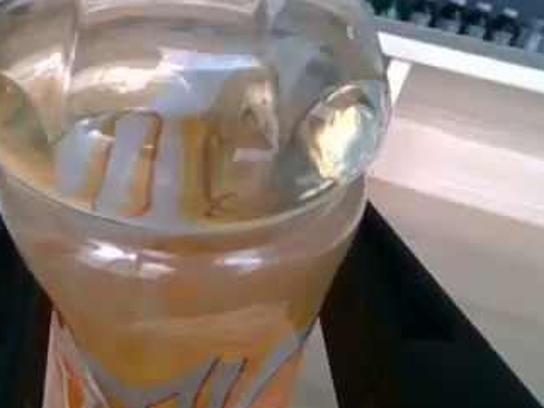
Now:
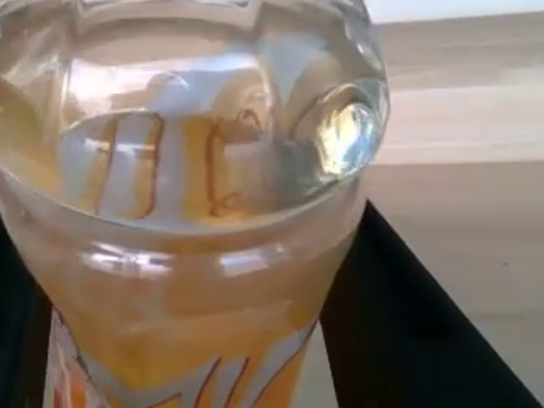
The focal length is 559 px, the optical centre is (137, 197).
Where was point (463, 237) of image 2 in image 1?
[488, 260]
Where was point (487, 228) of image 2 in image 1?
[507, 260]
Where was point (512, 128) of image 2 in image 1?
out of view
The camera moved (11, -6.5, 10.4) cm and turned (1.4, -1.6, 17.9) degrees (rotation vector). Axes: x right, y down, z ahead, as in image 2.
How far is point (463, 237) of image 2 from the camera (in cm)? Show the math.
Same point in image 1: (488, 260)
Lens distortion: small
Without the rotation = (488, 260) rotated by (-1.4, 1.6, -17.9) degrees = (515, 159)
Disparity in y = 159 - 237 = -78 px
Pixels from centre = 159 - 197 = -38 px
Depth = (focal length × move down - pixels from centre × move ahead) / disparity = (559 × (-6.5) - (-38) × 10.4) / (-78) = (-3633.5 - (-395.2)) / (-78) = -3238.3 / (-78) = 41.5 cm
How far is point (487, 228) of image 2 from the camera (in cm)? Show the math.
Same point in image 1: (507, 260)
Lens distortion: small
Without the rotation = (507, 260) rotated by (-1.4, 1.6, -17.9) degrees = (534, 153)
Disparity in y = 153 - 228 = -75 px
Pixels from centre = 153 - 197 = -44 px
Depth = (focal length × move down - pixels from centre × move ahead) / disparity = (559 × (-6.5) - (-44) × 10.4) / (-75) = (-3633.5 - (-457.6)) / (-75) = -3175.9 / (-75) = 42.3 cm
